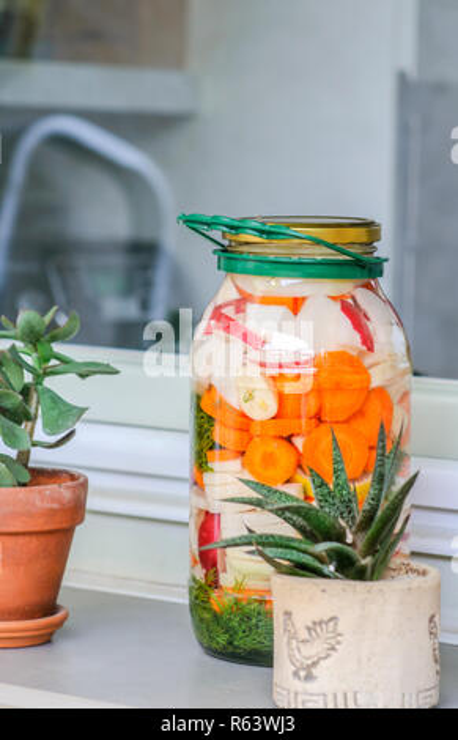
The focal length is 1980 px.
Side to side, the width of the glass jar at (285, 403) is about 5.2 in.
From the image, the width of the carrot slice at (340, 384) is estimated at 1.6 in.
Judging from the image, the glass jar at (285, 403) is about 10.4 in long.
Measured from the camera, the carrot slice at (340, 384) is 45.4 in away.
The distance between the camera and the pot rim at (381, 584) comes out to 41.4 in.
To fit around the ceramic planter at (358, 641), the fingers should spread 3.5 in.
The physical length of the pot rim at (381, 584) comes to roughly 3.6 in.
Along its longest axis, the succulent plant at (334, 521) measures 4.5 in.
